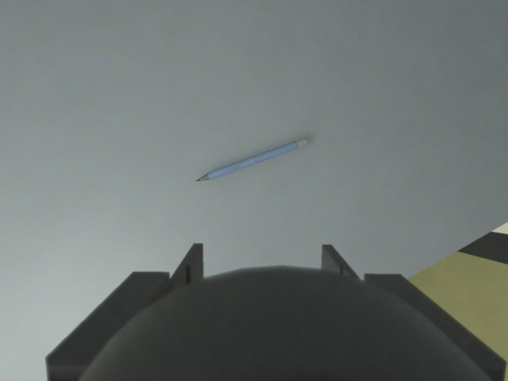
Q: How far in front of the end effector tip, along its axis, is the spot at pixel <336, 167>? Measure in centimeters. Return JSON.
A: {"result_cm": 19.4}
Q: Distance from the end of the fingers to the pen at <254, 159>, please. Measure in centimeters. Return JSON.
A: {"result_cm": 18.8}
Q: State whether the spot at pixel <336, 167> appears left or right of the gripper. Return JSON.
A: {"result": "right"}
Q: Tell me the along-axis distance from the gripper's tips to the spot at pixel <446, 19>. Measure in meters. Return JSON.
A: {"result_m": 0.226}
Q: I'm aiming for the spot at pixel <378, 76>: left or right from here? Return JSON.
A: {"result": "right"}
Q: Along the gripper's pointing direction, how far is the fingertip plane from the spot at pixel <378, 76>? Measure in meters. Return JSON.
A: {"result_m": 0.212}
